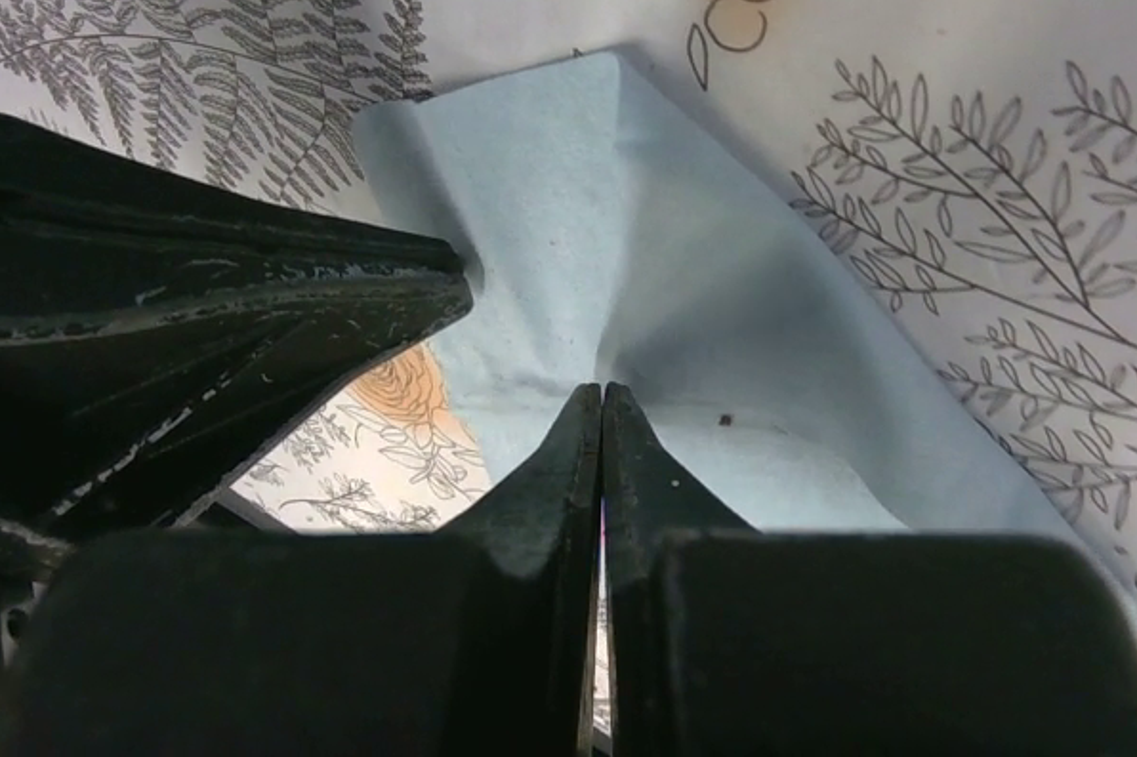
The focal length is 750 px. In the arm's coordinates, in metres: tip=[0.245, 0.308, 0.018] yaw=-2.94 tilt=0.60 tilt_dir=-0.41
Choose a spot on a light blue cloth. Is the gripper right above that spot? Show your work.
Light blue cloth: pixel (636, 262)
Where the gripper would land: (616, 386)
Offset right in the picture: about 0.005 m
Offset up in the picture: about 0.032 m
Picture right, in the arm's axes = (cos(yaw), sin(yaw)) = (cos(-2.94), sin(-2.94)) = (-0.980, -0.200)
Picture up, in the arm's axes = (-sin(yaw), cos(yaw)) = (0.200, -0.980)
Move = offset right * picture right + offset up * picture up = 0.005 * (-0.980, -0.200) + 0.032 * (0.200, -0.980) = (0.002, -0.032) m
New position = tip + move = (0.245, 0.308) + (0.002, -0.032) = (0.247, 0.276) m
Distance to move = sqrt(0.002^2 + (-0.032)^2) = 0.032 m
Lined up (within 0.02 m)? 0.032 >= 0.02, so no
